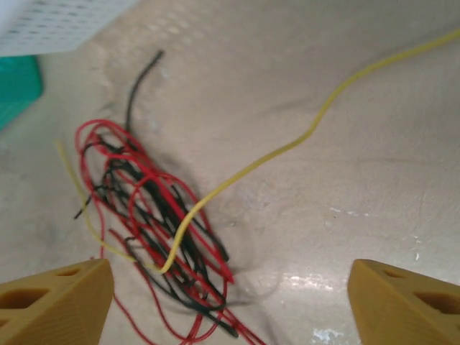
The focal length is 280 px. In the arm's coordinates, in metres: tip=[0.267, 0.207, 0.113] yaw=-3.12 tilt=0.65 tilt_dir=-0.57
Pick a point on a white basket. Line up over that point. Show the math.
White basket: at (36, 26)
Where the gripper would land: (316, 207)
Offset right in the image ≈ -0.178 m
Offset up in the image ≈ 0.122 m
Image right, in the arm's axes = (cos(yaw), sin(yaw)) = (cos(-3.12), sin(-3.12)) = (-1.000, -0.022)
Image up, in the arm's axes = (-sin(yaw), cos(yaw)) = (0.022, -1.000)
Move = offset right × image right + offset up × image up = -0.178 × (-1.000, -0.022) + 0.122 × (0.022, -1.000) = (0.181, -0.118) m
Goal = tip + move = (0.267, 0.207) + (0.181, -0.118) = (0.448, 0.089) m
Distance to move = √(0.181² + (-0.118)²) = 0.216 m
Lined up already (within 0.02 m)? 0.216 ≥ 0.02, so no
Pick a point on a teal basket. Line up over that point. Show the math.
Teal basket: at (21, 89)
Where the gripper would land: (316, 207)
Offset right in the image ≈ -0.309 m
Offset up in the image ≈ 0.097 m
Image right, in the arm's axes = (cos(yaw), sin(yaw)) = (cos(-3.12), sin(-3.12)) = (-1.000, -0.022)
Image up, in the arm's axes = (-sin(yaw), cos(yaw)) = (0.022, -1.000)
Move = offset right × image right + offset up × image up = -0.309 × (-1.000, -0.022) + 0.097 × (0.022, -1.000) = (0.311, -0.090) m
Goal = tip + move = (0.267, 0.207) + (0.311, -0.090) = (0.578, 0.117) m
Distance to move = √(0.311² + (-0.090)²) = 0.324 m
Lined up already (within 0.02 m)? 0.324 ≥ 0.02, so no
